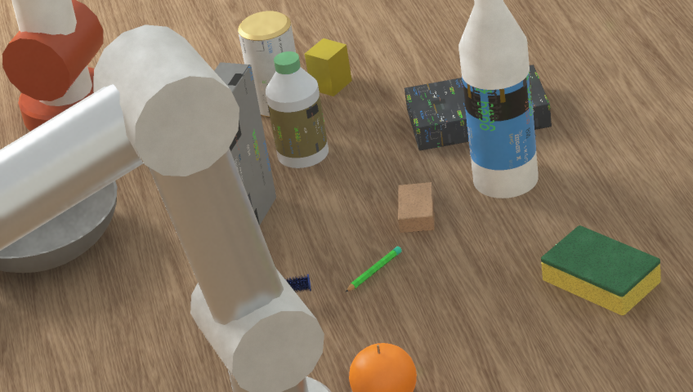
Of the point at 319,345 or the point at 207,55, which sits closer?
the point at 319,345

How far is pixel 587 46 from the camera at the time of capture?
7.502 ft

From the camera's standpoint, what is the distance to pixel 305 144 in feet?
6.997

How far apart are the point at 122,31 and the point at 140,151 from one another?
1.032 meters

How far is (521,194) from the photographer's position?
2051 millimetres

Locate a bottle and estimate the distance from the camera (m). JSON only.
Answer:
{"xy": [296, 113], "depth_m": 2.106}

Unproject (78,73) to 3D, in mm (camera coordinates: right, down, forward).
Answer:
(-337, -154, 2243)

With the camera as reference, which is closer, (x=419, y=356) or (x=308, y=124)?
(x=419, y=356)

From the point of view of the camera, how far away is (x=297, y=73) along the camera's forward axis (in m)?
2.098

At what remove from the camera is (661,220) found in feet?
6.497

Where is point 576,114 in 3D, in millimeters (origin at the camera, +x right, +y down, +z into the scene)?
(280, -99, 2167)

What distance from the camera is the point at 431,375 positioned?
5.986ft

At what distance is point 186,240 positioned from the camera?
1583 mm

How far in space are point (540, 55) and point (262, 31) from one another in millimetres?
367

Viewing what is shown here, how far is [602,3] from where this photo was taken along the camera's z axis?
2367 mm

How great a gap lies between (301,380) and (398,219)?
0.376 m

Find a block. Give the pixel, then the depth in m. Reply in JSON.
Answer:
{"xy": [328, 66], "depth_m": 2.244}

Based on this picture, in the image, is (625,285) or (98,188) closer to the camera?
(98,188)

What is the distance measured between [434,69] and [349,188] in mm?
266
